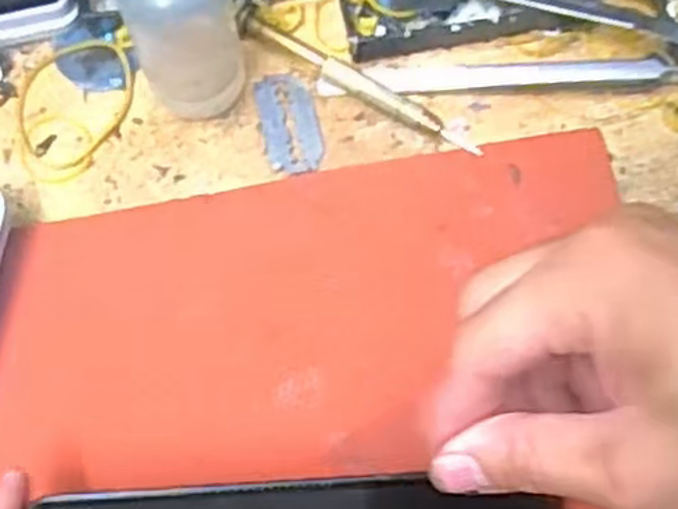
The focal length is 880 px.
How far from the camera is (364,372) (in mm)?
314

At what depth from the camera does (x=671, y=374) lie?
202mm

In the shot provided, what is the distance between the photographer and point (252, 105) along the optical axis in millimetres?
348

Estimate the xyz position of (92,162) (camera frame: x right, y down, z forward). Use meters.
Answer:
(-0.094, -0.034, 0.342)

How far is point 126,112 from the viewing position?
34.8 centimetres

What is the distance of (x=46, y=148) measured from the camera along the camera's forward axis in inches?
13.54

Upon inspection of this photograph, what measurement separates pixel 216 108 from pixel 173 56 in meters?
0.044

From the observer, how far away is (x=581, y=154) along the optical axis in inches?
13.31

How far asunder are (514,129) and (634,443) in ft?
0.540

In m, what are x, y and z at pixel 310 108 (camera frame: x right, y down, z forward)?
(-0.011, -0.055, 0.350)

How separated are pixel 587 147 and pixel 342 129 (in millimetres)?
94

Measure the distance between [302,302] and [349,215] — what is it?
3.7cm

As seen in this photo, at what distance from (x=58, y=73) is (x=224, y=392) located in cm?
14.3

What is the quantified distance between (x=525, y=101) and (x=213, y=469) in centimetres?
18.5

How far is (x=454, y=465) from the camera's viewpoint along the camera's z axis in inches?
9.80

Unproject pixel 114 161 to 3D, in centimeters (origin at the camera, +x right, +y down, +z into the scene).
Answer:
(-8.5, -3.4, 34.2)

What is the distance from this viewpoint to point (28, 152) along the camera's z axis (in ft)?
1.126

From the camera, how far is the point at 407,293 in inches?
12.69
